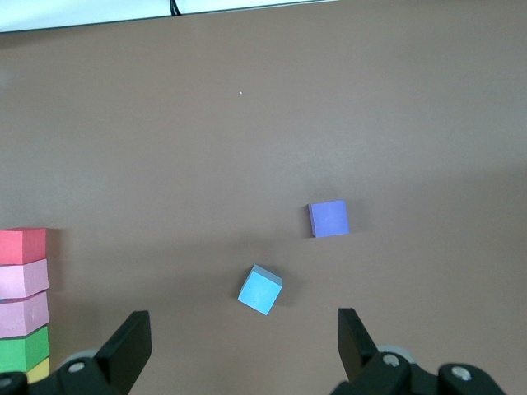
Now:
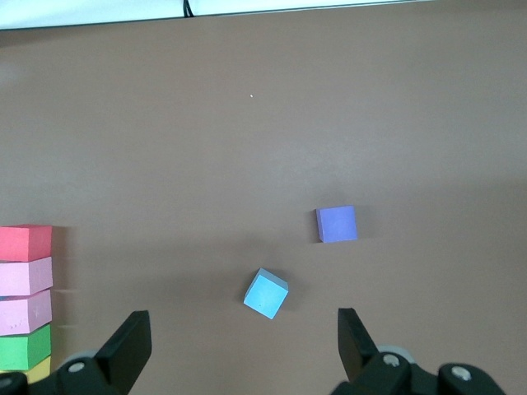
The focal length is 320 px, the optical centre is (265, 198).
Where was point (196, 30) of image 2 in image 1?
[183, 29]
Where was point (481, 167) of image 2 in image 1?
[472, 158]
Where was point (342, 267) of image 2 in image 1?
[335, 262]
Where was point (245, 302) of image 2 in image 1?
[240, 299]
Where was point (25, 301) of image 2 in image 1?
[21, 304]
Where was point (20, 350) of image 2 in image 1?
[17, 353]
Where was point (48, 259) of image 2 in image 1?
[44, 261]
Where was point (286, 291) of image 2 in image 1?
[280, 287]
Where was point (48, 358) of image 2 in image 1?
[47, 359]
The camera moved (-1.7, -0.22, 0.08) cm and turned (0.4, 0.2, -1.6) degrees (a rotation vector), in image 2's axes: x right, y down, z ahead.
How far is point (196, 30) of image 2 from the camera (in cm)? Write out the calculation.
In image 1: (183, 29)
Lens distortion: small
Corrected for the turn = (183, 29) rotated by (-0.4, -0.2, 1.6) degrees = (187, 29)
Shift in x = 187 - 196 = -9 px, too small to triangulate
Depth by eye ≈ 62.6 cm
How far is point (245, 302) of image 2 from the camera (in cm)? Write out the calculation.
In image 1: (240, 299)
Lens distortion: small
Corrected for the turn = (240, 299) rotated by (-0.4, -0.2, 1.6) degrees = (236, 301)
Shift in x = 236 - 245 = -9 px, too small to triangulate
Depth by eye ≈ 56.7 cm
